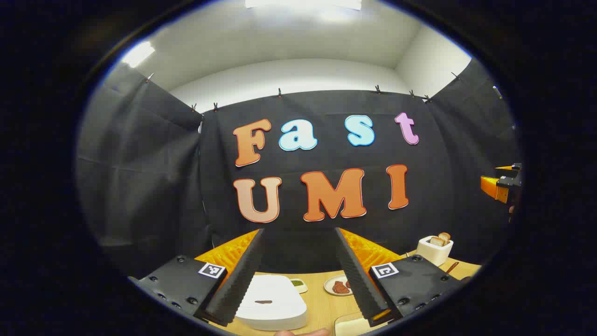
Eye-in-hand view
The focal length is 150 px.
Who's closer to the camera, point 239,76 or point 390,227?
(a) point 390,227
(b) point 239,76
a
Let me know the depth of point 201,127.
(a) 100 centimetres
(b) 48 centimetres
a
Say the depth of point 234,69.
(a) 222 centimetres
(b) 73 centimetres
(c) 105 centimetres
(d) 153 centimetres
d
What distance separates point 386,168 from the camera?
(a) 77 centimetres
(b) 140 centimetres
a
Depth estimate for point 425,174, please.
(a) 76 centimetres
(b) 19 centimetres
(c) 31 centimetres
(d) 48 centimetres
a
